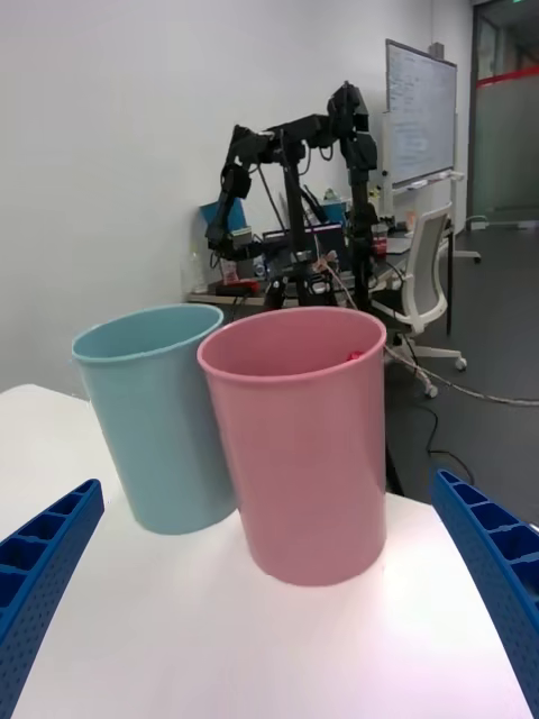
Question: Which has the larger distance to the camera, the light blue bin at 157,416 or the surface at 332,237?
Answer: the surface at 332,237

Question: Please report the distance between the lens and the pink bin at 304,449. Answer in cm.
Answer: 33.8 centimeters

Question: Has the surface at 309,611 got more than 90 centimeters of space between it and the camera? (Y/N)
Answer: N

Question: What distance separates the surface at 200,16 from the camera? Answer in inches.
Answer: 74.4 inches

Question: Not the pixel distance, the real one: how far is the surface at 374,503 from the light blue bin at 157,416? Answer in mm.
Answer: 217 millimeters

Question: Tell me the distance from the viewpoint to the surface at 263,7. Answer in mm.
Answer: 2210 millimeters

